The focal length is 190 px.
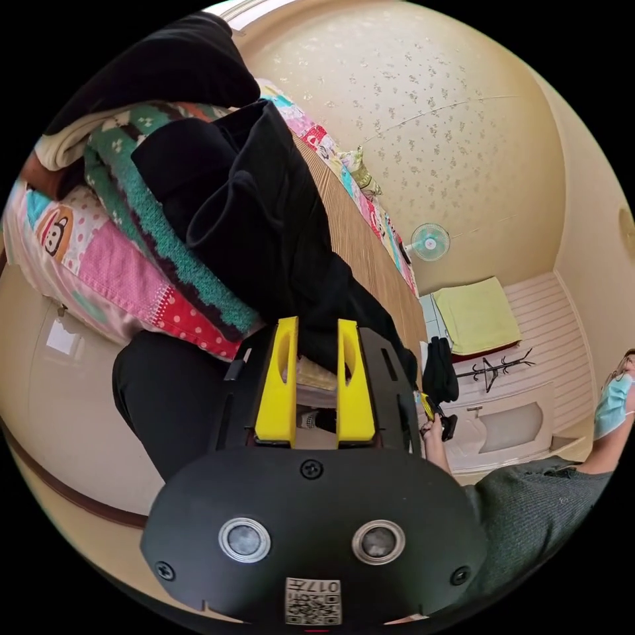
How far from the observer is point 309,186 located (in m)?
0.18

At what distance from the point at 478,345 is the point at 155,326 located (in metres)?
2.78

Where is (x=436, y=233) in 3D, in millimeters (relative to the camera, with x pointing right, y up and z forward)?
(1117, 858, 1454)

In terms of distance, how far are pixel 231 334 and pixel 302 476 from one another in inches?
6.07

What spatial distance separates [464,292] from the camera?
2175mm

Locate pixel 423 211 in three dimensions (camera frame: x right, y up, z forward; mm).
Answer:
(1063, 1150, 1531)

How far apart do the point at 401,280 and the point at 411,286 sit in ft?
1.00

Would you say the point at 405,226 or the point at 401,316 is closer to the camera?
the point at 401,316

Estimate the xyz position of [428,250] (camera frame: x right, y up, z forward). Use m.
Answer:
(1.087, 0.727, 1.579)

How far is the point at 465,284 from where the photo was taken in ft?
7.31

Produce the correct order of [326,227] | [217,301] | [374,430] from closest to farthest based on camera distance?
[374,430] < [217,301] < [326,227]

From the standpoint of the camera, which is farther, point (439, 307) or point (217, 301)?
point (439, 307)

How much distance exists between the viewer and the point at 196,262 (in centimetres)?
13.0

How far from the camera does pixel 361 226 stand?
0.85 meters

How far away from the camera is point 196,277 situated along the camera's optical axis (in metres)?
0.13

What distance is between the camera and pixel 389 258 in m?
1.13

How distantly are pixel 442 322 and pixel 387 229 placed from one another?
5.002 ft

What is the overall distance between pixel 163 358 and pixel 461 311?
9.446 ft

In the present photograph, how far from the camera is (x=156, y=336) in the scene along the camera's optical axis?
184mm

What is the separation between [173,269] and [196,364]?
13.8 cm

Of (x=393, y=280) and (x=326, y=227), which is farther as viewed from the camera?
(x=393, y=280)

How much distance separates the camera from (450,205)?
1.38 metres

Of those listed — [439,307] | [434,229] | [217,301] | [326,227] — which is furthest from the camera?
[439,307]
